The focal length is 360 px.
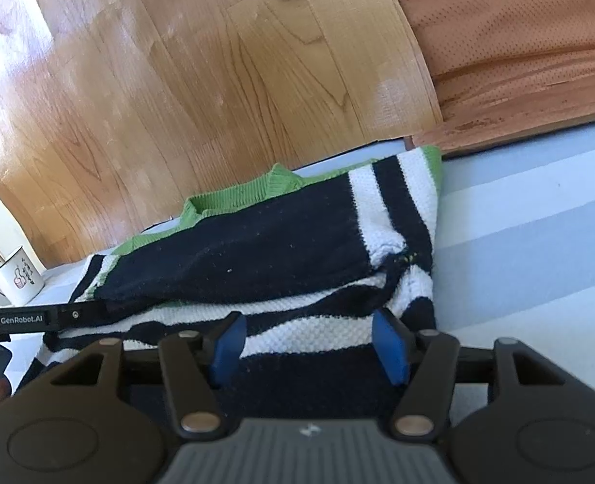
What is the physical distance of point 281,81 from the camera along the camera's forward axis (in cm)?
32.7

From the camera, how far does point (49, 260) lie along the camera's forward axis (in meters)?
0.553

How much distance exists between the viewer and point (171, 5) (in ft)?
0.969

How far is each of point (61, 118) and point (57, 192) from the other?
126 mm

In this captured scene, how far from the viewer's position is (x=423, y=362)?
7.9cm

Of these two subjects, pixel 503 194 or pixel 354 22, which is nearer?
pixel 503 194

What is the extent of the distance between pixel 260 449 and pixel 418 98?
0.321m

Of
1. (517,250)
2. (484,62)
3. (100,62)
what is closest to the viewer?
(517,250)

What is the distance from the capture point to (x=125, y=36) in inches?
12.54

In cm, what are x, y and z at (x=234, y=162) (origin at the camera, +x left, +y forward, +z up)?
(6.9, 38.6, 8.7)

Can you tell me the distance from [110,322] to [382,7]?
34.6 centimetres

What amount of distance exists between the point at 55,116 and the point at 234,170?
0.883 feet

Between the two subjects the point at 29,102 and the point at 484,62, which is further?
the point at 29,102

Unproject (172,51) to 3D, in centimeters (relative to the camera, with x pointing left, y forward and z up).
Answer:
(13.1, 32.4, 19.7)

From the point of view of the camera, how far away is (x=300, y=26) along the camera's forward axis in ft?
0.961

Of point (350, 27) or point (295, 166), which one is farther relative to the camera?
point (295, 166)

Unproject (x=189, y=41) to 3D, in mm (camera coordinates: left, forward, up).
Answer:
(112, 317, 202)

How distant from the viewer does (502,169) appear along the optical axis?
0.236 m

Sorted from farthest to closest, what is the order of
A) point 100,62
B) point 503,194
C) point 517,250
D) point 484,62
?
1. point 100,62
2. point 484,62
3. point 503,194
4. point 517,250

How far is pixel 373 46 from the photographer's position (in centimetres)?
28.9

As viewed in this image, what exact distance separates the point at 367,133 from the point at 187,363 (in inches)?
11.95

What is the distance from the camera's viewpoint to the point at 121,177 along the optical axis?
42.6 cm

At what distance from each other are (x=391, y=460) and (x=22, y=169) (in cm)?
61.8
